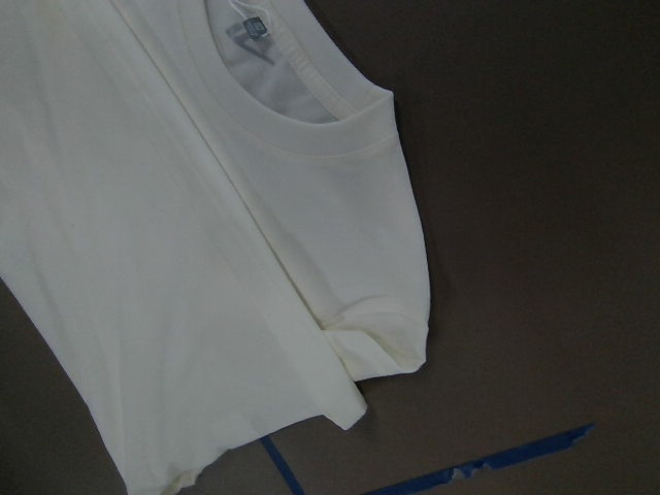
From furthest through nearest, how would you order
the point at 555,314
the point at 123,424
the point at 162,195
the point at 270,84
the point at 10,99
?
the point at 123,424 > the point at 10,99 > the point at 162,195 > the point at 270,84 > the point at 555,314

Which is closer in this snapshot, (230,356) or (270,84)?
(270,84)

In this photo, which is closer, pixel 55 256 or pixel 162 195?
pixel 162 195

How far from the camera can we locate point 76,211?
1.295ft

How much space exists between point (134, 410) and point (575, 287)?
367mm

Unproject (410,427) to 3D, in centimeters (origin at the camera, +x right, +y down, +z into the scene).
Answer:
(5.4, 12.2, 32.1)

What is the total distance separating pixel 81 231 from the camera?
0.397 metres

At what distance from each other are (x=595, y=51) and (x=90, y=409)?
480 mm

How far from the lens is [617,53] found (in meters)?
0.235

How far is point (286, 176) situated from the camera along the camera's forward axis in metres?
0.315

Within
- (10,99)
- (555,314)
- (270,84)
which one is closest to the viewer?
(555,314)

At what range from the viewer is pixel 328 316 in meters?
0.326

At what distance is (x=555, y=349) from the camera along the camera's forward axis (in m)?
0.276

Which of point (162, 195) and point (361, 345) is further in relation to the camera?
point (162, 195)

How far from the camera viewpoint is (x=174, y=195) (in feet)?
1.153

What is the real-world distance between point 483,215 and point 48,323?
1.295 ft

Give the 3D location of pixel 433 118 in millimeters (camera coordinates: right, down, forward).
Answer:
(59, -73, 273)

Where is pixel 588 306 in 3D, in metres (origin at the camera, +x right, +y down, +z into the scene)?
(0.143, 0.034, 0.265)

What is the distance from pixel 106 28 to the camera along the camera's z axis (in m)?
0.342

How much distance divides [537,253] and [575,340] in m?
0.055

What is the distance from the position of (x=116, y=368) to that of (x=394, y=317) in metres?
0.261

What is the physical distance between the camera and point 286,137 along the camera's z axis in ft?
1.012

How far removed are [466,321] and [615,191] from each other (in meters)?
0.108
